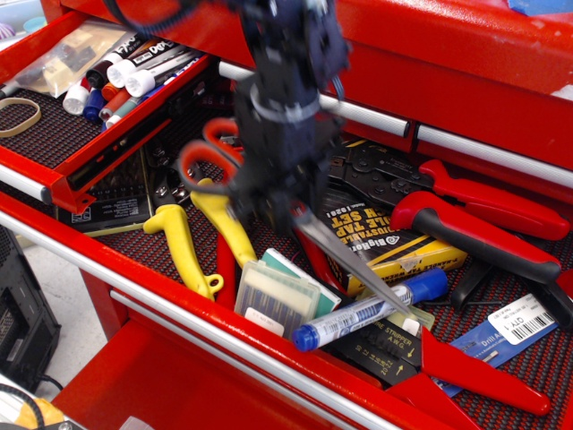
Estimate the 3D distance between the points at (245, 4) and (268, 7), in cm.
2.0
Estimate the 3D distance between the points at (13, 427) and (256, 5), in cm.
22.2
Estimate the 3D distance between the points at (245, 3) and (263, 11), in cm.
1.4
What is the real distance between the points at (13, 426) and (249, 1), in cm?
22.2
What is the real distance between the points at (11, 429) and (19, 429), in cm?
0.4
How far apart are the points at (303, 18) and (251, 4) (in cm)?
3.5
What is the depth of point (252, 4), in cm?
22.1
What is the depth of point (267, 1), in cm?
22.7
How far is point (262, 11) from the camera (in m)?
0.243
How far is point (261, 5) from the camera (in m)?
0.222
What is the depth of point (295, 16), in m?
0.249
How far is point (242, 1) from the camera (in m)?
0.225
